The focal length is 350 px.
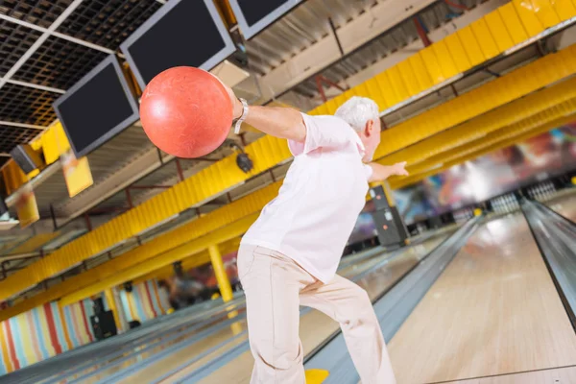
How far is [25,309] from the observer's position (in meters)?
13.9

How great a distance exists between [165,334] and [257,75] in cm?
591

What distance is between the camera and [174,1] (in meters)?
3.59

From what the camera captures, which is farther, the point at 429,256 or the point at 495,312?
the point at 429,256

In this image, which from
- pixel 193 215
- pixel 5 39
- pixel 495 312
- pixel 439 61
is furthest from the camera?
pixel 193 215

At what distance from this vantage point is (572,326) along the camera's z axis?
169 centimetres

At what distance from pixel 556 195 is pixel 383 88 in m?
10.7

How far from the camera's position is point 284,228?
1197mm

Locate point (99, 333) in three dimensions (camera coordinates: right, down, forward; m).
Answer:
(-7.12, 5.35, 13.09)

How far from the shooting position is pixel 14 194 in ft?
20.3

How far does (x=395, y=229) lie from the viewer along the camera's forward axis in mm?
9984

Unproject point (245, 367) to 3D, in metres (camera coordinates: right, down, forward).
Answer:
(-0.35, 1.44, 2.85)

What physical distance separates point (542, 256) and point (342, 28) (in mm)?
4564

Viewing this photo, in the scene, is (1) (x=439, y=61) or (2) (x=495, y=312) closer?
(2) (x=495, y=312)

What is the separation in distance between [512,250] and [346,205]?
13.0ft

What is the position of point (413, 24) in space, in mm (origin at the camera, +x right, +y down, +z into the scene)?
(2345, -3136, 6488)

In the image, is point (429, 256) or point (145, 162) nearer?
point (429, 256)

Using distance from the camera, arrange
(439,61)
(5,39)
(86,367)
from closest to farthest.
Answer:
(5,39)
(439,61)
(86,367)

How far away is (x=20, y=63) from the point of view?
13.9 feet

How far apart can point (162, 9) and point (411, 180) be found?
13868mm

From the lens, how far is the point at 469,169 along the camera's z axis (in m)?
15.7

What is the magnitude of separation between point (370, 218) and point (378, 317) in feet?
50.2

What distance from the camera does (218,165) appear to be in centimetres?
788
